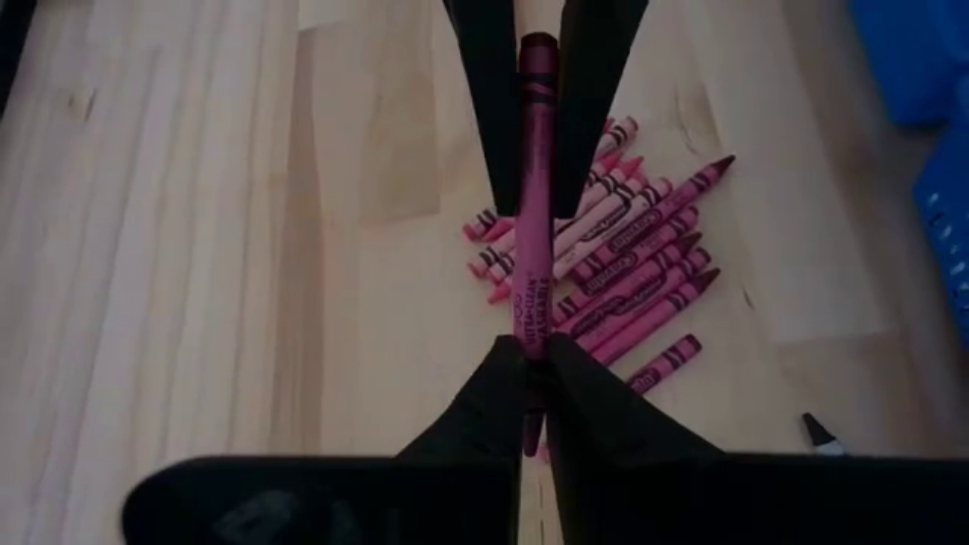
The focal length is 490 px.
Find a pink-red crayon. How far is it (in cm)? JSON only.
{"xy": [633, 294], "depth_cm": 21.1}
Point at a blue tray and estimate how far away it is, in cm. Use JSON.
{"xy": [913, 31], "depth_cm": 17.9}
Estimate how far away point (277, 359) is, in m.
0.246
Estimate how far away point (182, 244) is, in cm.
28.5
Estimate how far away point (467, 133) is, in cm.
26.2
